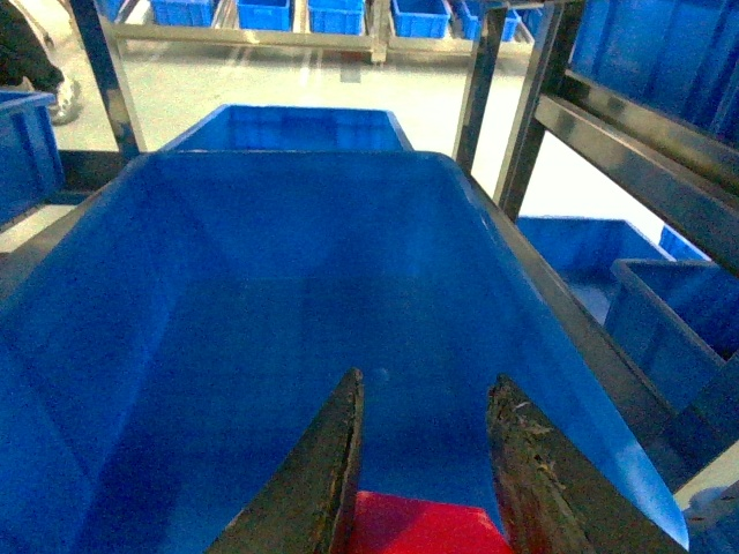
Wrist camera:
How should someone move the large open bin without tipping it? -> Hold it by opposite sides and keep it level while lifting.
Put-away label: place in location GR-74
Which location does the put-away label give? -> The label gives location GR-74.
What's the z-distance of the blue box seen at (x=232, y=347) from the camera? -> About 48.1 cm.
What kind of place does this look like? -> A storage or warehouse area
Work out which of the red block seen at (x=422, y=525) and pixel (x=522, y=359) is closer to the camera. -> The red block seen at (x=422, y=525).
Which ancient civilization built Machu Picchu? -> Machu Picchu was built by the Inca.
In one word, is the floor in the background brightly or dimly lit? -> Brightly
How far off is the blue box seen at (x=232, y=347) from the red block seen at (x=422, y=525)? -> About 42.8 cm.
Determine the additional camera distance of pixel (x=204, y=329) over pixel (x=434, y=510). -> About 40.8 cm.
